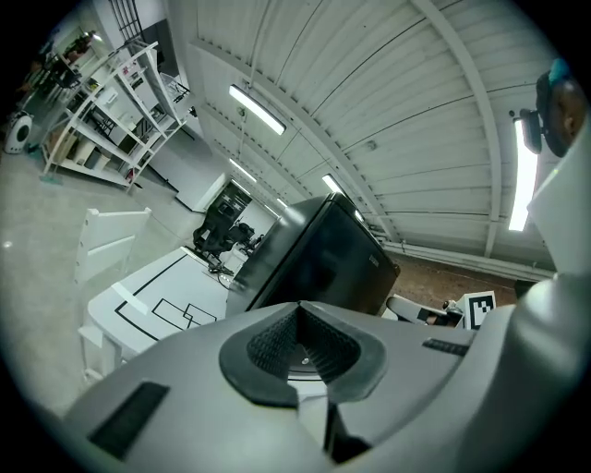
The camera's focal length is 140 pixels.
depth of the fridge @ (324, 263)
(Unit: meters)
0.317
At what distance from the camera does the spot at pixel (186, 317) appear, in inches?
10.8
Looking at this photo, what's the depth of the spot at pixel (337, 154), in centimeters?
200.2
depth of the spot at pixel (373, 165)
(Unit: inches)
73.5
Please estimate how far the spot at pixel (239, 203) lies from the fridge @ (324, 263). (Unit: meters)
4.392
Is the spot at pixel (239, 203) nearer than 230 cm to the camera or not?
no
